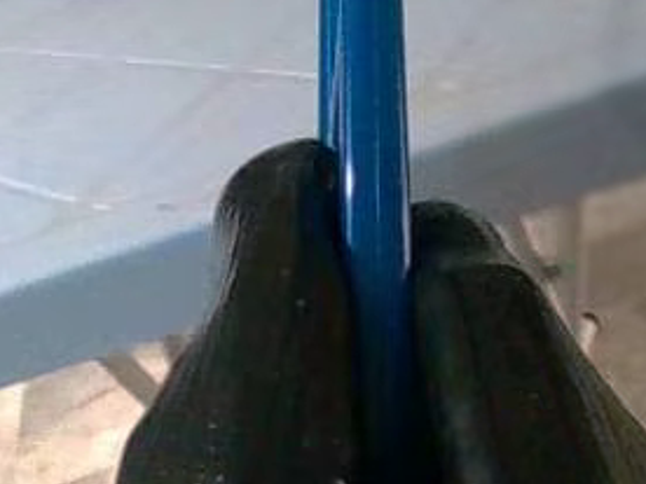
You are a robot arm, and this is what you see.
The distance between the lens and the spot at (380,398) is 2.8 in.
The range from the camera to the spot at (94,141) is 17.1 in.
Measured point to point, the spot at (380,398) and the spot at (392,309) are 0.3 in apart.
When the spot at (392,309) and the spot at (530,111) are compared by distance to the camera, the closer is the spot at (392,309).
The spot at (249,92) lies at a distance from the spot at (202,351) of about 14.4 in.
